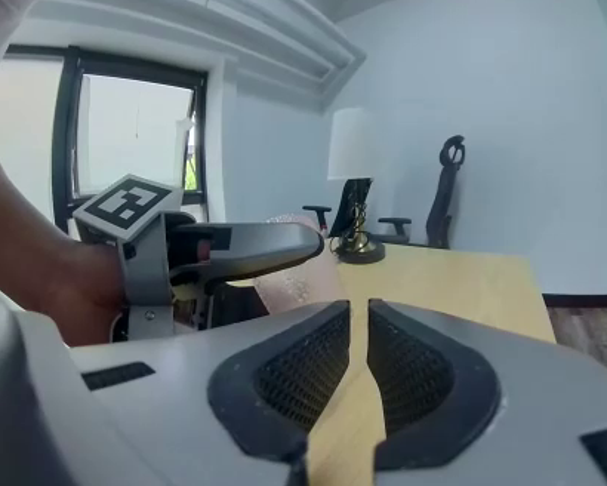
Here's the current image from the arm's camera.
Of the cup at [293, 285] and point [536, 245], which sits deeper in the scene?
point [536, 245]
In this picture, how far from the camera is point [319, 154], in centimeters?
189.7
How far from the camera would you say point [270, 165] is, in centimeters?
158.7
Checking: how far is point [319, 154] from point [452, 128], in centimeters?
115.3
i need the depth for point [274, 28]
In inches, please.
42.5
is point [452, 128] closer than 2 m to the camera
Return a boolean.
true
